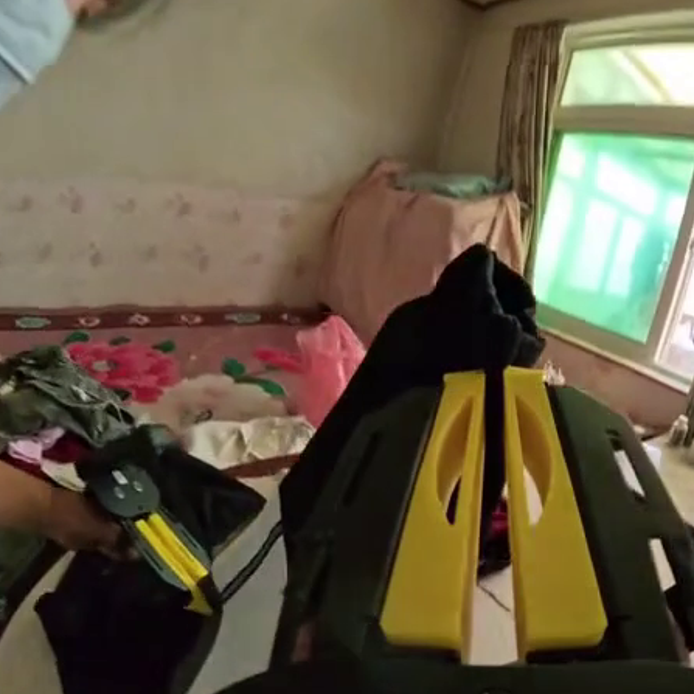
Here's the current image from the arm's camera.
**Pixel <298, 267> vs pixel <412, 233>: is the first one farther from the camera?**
yes

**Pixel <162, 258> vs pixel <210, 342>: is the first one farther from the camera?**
yes

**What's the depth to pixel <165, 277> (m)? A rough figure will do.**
2.2 m

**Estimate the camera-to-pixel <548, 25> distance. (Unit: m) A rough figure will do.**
1.7 m

